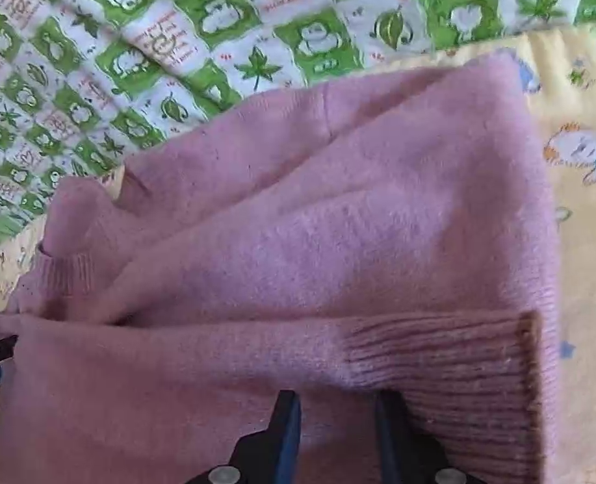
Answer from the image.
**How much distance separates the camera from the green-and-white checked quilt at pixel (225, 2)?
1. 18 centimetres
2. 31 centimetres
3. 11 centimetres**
1.

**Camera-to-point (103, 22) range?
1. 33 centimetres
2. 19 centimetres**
2.

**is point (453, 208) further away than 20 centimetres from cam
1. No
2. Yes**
1.

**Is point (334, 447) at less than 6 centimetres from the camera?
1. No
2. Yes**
1.

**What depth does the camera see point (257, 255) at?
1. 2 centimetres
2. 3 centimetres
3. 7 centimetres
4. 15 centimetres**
4.

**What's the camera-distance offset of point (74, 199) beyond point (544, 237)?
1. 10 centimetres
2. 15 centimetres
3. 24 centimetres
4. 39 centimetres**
2.

